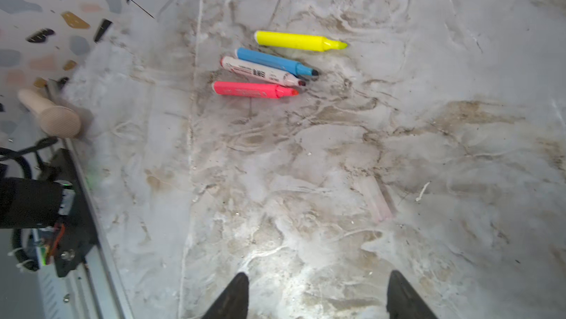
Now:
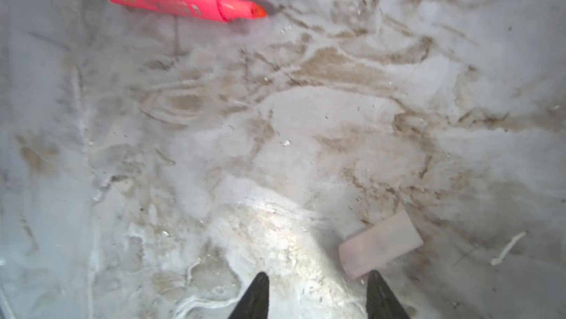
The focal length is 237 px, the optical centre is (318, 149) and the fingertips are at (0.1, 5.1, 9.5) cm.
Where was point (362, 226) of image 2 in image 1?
[350, 191]
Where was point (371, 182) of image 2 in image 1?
[353, 168]
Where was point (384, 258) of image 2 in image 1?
[363, 206]
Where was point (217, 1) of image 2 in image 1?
[275, 89]
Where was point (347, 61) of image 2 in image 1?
[338, 111]
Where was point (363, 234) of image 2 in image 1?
[351, 195]
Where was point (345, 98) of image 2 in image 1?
[339, 128]
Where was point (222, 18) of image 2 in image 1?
[277, 96]
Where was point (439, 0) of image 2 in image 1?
[379, 81]
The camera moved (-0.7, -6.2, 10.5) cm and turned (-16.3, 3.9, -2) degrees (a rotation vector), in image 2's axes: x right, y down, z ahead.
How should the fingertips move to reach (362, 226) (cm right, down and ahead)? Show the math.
In image 1: (350, 191)
Lens distortion: small
Without the rotation = (350, 191) rotated by (16.3, -3.9, 2) degrees = (333, 124)
Disparity in y = 124 - 226 = -102 px
Pixels from centre = 124 - 149 = -25 px
Depth = (focal length * move down - pixels from centre * move ahead) / disparity = (237 * (-6.2) - (-25) * 10.5) / (-102) = (-1469.4 - (-262.5)) / (-102) = -1206.9 / (-102) = 11.8 cm
Right of the camera: about 2.2 cm
Down from the camera: about 3.6 cm
From the fingertips = (right, down, depth) - fingertips = (2.2, 3.6, 11.8) - (0.1, 5.1, 9.5) = (2.1, -1.5, 2.3) cm
Between the fingers? no
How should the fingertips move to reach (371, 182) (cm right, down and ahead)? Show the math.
In image 1: (353, 168)
Lens distortion: small
Without the rotation = (353, 168) rotated by (16.3, -3.9, 2) degrees = (338, 101)
Disparity in y = 101 - 182 = -81 px
Pixels from centre = 101 - 149 = -48 px
Depth = (focal length * move down - pixels from centre * move ahead) / disparity = (237 * (-6.2) - (-48) * 10.5) / (-81) = (-1469.4 - (-504)) / (-81) = -965.4 / (-81) = 11.9 cm
Right of the camera: about 2.7 cm
Down from the camera: about 1.5 cm
From the fingertips = (right, down, depth) - fingertips = (2.7, 1.5, 11.9) - (0.1, 5.1, 9.5) = (2.6, -3.6, 2.4) cm
Between the fingers? no
